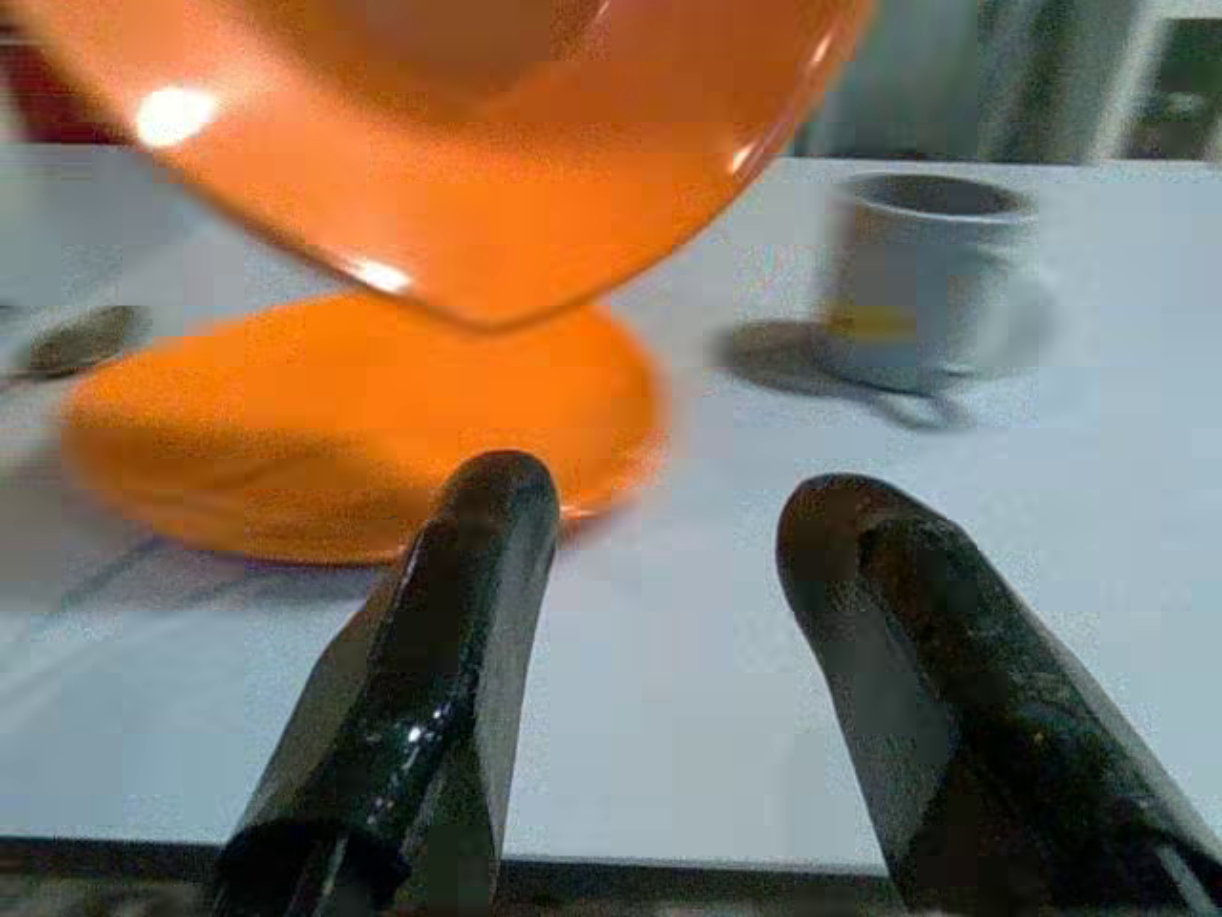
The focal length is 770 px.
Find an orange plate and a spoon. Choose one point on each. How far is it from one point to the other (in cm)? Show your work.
Orange plate: pixel (298, 430), depth: about 28.7 cm
Spoon: pixel (100, 335), depth: about 36.4 cm
Difference in the image plane: about 13.5 cm
Depth difference = 36.4 - 28.7 = 7.7 cm
Total distance = sqrt(difference in the image plane^2 + depth difference^2) = sqrt(13.5^2 + 7.7^2) = 15.5 cm
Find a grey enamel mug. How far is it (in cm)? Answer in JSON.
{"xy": [919, 316], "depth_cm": 31.4}
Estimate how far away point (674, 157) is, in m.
0.19
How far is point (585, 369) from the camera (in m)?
0.32
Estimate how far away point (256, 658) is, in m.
0.20
